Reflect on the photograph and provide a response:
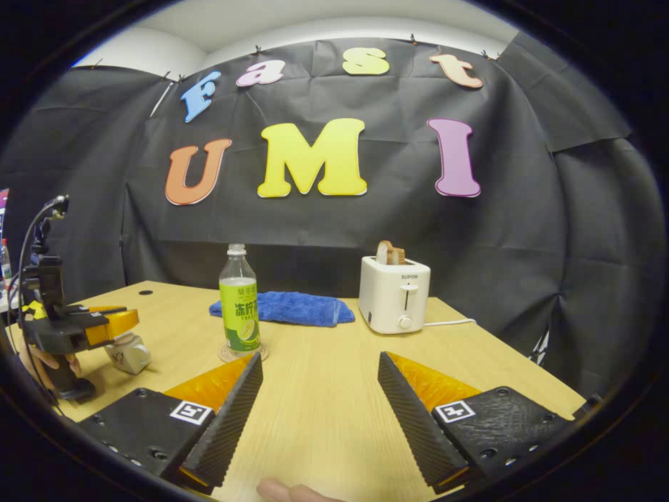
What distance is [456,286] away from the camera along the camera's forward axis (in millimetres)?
646

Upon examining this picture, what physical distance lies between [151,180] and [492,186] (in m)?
1.407

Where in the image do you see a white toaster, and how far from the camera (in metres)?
(394,294), 0.439 metres

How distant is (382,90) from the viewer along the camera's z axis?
0.658 metres

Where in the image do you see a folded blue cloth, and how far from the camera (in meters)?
[284, 309], 0.534 meters

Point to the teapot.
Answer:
(129,353)

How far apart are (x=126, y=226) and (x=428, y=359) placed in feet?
4.289

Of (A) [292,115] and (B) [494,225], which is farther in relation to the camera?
(A) [292,115]

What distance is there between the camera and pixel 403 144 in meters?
0.638

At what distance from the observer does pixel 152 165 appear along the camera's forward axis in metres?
0.814

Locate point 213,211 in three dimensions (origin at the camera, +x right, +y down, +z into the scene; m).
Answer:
(-0.437, -0.168, 0.749)

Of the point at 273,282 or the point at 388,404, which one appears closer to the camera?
the point at 388,404

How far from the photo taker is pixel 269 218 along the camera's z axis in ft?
2.357

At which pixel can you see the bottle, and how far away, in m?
(240, 304), 0.323 m

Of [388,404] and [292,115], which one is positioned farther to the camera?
[292,115]

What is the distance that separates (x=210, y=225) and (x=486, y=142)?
1.025m

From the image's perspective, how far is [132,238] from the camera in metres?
0.794

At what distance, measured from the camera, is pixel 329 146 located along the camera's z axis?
68.9 centimetres

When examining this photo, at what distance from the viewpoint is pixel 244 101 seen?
74.7cm

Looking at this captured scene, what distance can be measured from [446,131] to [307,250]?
0.624 m

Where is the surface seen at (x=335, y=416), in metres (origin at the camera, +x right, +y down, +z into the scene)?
(0.005, 0.226, 0.212)
